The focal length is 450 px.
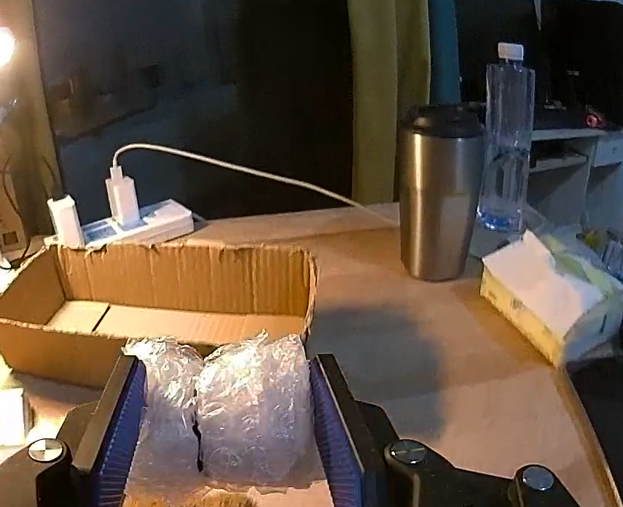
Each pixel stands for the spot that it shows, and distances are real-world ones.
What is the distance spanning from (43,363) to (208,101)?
0.750 metres

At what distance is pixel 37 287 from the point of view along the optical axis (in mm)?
369

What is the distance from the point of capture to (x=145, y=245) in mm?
387

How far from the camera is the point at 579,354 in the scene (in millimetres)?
328

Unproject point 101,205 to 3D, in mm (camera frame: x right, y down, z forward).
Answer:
(-403, -94, 799)

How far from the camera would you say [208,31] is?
868mm

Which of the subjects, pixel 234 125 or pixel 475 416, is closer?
pixel 475 416

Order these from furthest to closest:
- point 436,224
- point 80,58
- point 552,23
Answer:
1. point 552,23
2. point 80,58
3. point 436,224

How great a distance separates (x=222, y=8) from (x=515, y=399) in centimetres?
91.7

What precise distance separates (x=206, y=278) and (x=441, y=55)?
0.877 metres

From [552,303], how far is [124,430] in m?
0.340

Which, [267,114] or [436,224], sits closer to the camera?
[436,224]

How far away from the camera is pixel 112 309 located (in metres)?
0.407

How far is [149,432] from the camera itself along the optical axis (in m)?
0.102

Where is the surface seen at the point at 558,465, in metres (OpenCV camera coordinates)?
(0.176, 0.140, 0.249)

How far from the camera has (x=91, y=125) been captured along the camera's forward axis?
31.45 inches

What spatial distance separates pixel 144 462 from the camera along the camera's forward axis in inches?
4.01

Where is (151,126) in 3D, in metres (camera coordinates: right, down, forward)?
(-0.329, -0.269, 0.876)

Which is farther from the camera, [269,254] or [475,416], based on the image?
[269,254]

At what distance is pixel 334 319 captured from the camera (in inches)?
15.99

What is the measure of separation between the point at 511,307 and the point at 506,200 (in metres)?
0.214

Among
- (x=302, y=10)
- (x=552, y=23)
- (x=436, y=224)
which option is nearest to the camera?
(x=436, y=224)

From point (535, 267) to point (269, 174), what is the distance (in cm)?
75.3
